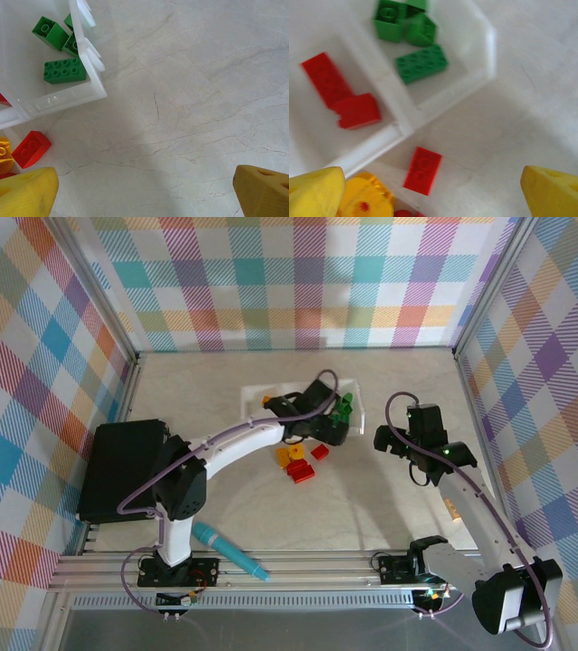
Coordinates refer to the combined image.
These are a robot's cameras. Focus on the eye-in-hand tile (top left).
**Question:** Sideways, where's the red brick at (31, 148) compared to the fingertips?
**Answer:** 6.6 inches to the left.

**Question:** Given the gripper's current pointing direction, how far ahead of the fingertips is the red brick at (31, 148)?
**Answer:** Approx. 5.6 inches.

